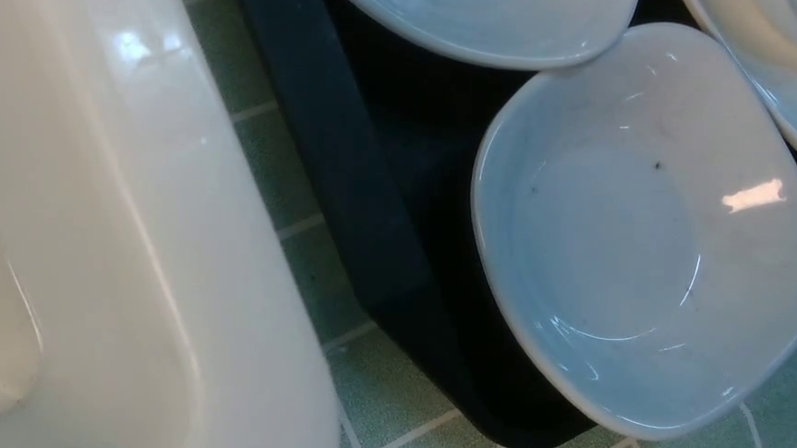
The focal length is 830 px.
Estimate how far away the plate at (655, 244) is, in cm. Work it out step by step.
Actual span ≈ 12.2 cm
Edge pixels: (562, 71), (734, 403)
Span in the image = √((734 - 562)² + (403 - 71)²) = 374 px
Depth = focal length · actual span / span in the image = 830 · 12.2 / 374 = 27.1 cm
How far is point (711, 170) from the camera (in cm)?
30.0
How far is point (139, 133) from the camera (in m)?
0.116
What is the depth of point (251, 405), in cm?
11.8
